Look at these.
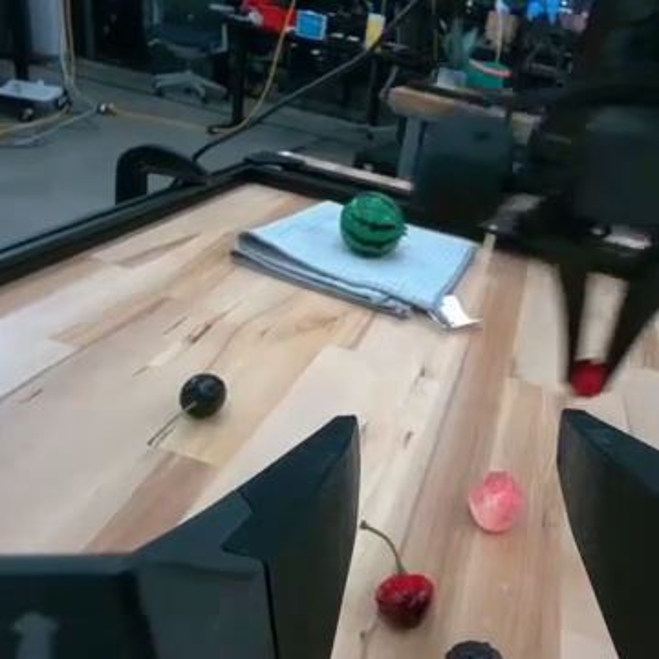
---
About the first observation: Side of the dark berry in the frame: left.
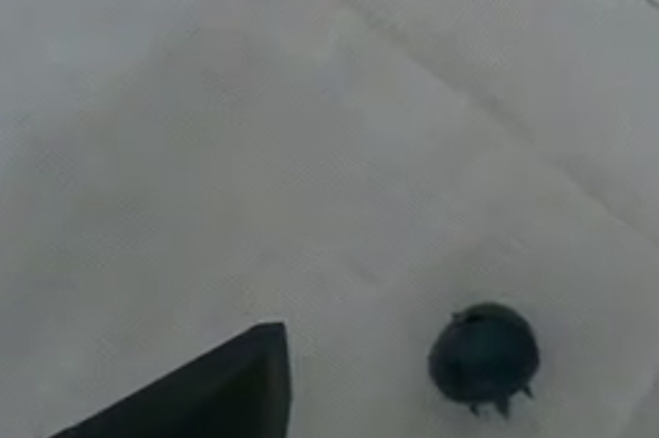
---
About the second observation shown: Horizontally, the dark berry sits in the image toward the right.
